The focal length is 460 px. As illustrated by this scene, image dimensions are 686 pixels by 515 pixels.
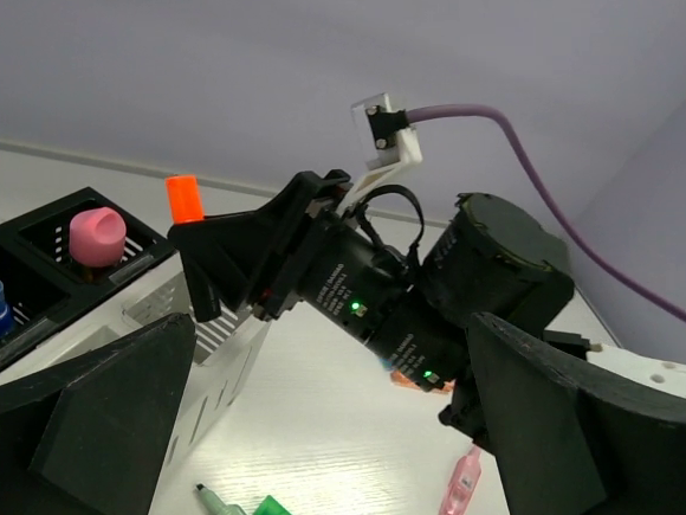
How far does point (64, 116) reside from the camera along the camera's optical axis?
0.64 meters

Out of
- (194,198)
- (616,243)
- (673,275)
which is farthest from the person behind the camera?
(616,243)

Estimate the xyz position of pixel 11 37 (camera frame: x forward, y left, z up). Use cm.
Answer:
(56.0, 39.7, 26.3)

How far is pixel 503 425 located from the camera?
118mm

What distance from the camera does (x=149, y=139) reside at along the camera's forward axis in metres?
0.69

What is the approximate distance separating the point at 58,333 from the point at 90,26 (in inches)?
16.98

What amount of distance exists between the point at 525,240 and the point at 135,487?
0.640ft

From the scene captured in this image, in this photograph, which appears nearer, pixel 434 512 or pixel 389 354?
pixel 389 354

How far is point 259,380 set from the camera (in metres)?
0.50

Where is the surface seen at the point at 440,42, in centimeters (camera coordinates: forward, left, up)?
(68.1, -14.3, 31.5)

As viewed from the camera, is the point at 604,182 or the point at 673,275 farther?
the point at 604,182

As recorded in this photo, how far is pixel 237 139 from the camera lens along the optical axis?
72.1cm

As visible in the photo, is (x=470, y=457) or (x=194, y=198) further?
(x=470, y=457)

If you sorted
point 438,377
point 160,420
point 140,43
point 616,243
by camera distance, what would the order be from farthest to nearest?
1. point 616,243
2. point 140,43
3. point 438,377
4. point 160,420

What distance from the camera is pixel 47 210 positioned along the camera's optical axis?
39.4 cm

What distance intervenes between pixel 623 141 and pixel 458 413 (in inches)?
33.63

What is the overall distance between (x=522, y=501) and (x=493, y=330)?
1.66 inches

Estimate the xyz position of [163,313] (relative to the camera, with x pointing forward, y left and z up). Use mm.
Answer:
(411, 160, -50)

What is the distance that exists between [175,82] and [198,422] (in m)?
0.47

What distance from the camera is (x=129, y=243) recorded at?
1.369 ft

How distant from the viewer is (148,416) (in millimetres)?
117

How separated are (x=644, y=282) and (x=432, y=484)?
64.1cm

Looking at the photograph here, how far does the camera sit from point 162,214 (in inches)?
24.76
